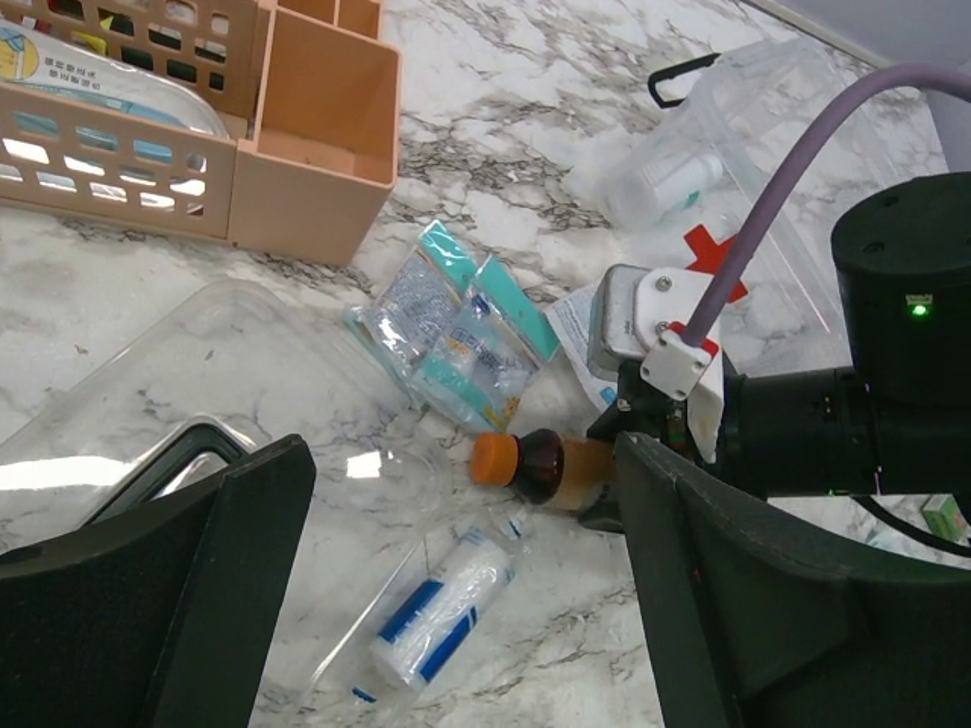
<question>In normalised coordinates running from -1 at the left edge to +1 at the right edge, is the red cross's horizontal coordinate negative or positive?</question>
<answer>positive</answer>
<question>If a spotlight sweeping sideways lit the red cross first and then the brown bottle near <557, 470>, which way was it moving, left or right?</question>
<answer>left</answer>
